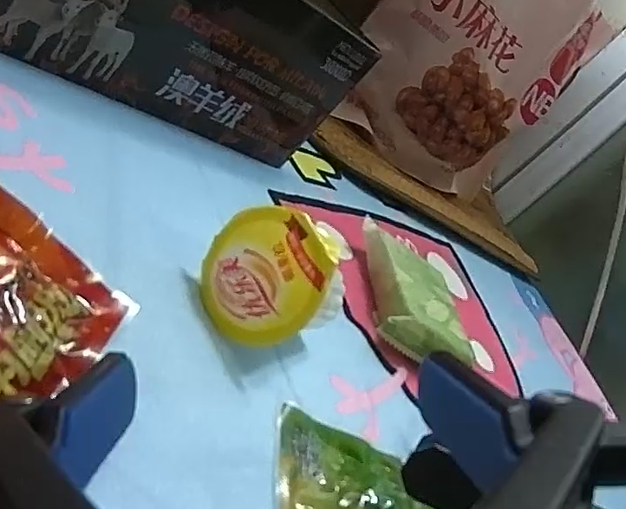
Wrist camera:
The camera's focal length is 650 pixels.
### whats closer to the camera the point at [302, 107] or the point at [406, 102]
The point at [302, 107]

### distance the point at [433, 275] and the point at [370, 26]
Approx. 0.215 meters

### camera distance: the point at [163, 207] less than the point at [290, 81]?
Yes

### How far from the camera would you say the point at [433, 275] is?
Approx. 0.350 meters

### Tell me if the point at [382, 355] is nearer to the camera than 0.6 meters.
Yes

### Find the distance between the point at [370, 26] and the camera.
Approx. 0.463 meters

